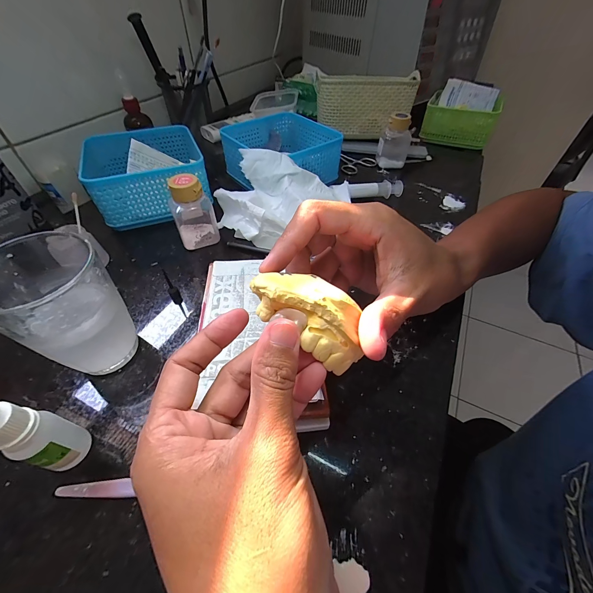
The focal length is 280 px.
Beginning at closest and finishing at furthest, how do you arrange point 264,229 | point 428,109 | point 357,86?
point 264,229, point 357,86, point 428,109

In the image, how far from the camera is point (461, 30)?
62.7 centimetres

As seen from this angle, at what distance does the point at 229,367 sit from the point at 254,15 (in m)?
0.960

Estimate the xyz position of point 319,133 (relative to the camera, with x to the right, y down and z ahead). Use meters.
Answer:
(0.034, -0.240, 0.405)

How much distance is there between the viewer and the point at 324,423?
18.5 cm

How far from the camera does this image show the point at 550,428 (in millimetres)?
292

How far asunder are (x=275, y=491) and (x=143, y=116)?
1.869 ft

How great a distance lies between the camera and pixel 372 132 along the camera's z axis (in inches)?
18.90

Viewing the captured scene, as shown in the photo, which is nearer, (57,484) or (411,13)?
(57,484)

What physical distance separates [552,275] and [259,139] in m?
0.423

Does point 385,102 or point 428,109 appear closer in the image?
point 385,102

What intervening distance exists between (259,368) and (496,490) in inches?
15.42

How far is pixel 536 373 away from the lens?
0.567 meters

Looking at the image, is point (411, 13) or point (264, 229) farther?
point (411, 13)

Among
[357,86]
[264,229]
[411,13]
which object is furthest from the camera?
[411,13]

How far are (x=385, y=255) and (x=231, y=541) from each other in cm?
14.8

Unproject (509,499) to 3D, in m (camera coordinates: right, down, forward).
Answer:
(0.241, 0.229, 0.312)

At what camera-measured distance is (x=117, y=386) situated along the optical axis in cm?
21.1

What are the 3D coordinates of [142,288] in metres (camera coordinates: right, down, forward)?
(-0.154, -0.008, 0.276)

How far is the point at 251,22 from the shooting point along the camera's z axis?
2.446 feet

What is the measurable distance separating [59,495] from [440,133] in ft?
2.381

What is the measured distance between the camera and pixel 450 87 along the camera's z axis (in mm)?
565

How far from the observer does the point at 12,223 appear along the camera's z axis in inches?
12.41
